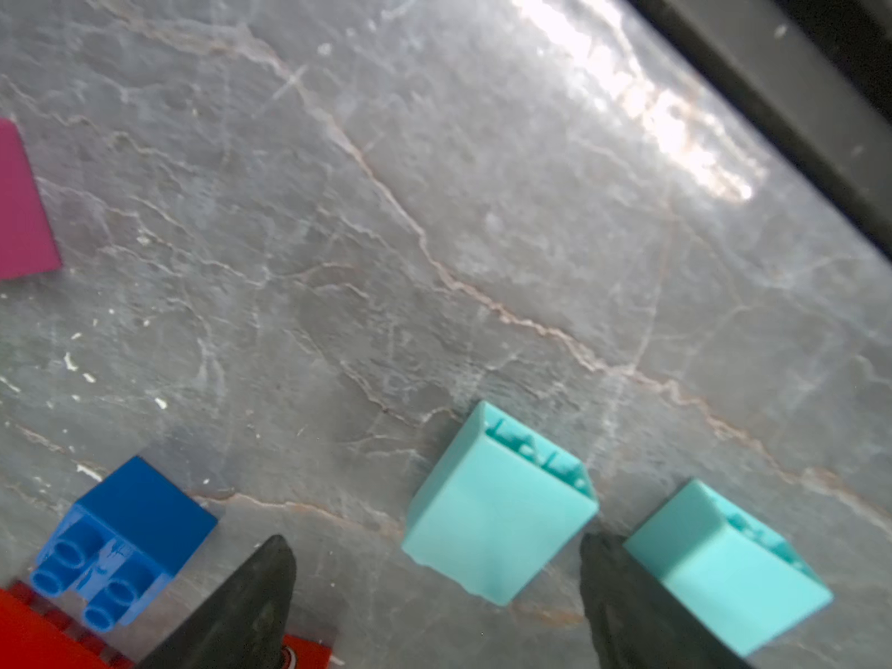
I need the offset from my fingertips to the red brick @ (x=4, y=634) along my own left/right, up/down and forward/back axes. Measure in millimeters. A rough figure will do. For the tool tip to get to the red brick @ (x=4, y=634), move it 155mm left, 61mm down and 12mm forward.
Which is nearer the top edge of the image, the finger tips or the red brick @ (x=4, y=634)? The finger tips are nearer the top of the image than the red brick @ (x=4, y=634).
